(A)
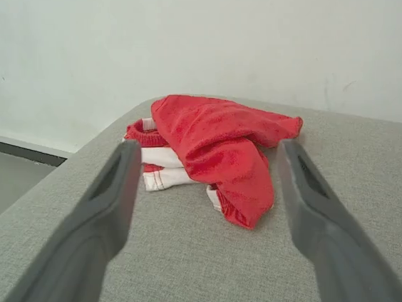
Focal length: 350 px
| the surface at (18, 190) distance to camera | 1.032 m |
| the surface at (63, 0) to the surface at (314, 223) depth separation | 0.673 m |
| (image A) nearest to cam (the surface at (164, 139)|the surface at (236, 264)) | The surface at (236, 264) |
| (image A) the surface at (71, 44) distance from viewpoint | 0.815 m |
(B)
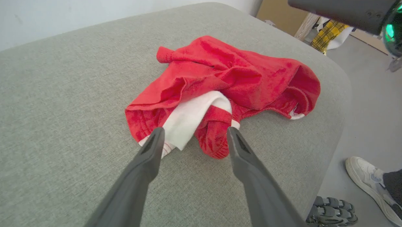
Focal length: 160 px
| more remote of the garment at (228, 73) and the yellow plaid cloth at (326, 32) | The yellow plaid cloth |
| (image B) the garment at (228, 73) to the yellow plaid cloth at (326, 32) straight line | 1.206 m |
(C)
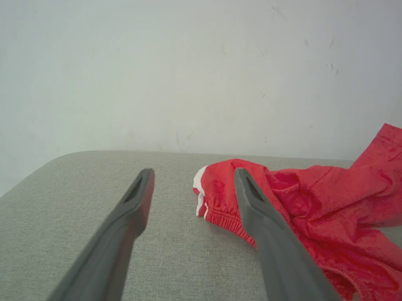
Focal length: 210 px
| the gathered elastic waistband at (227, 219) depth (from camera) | 0.241 m |
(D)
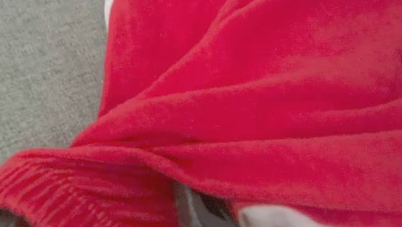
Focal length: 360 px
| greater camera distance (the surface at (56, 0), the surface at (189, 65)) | The surface at (56, 0) |
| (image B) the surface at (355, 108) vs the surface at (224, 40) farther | The surface at (355, 108) |
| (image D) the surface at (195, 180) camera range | 0.098 m |
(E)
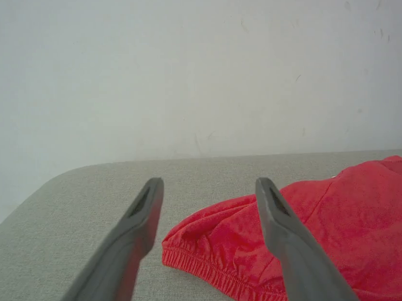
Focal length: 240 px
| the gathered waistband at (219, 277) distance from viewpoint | 0.208 m |
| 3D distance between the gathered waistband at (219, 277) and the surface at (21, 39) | 0.624 m |
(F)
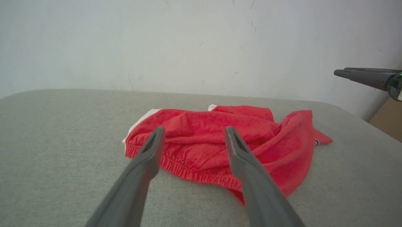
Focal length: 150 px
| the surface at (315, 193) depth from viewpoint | 0.212 m |
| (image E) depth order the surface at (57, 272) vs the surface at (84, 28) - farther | The surface at (84, 28) |
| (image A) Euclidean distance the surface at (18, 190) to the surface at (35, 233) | 0.778 m |
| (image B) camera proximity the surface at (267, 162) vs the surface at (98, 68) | The surface at (267, 162) |
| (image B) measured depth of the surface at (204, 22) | 0.383 m |
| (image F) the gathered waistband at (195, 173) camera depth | 0.193 m |
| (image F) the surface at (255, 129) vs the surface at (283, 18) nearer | The surface at (255, 129) |
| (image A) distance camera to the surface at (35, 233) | 0.342 m |
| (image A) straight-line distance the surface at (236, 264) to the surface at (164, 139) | 0.145 m |
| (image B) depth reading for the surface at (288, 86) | 0.217 m |
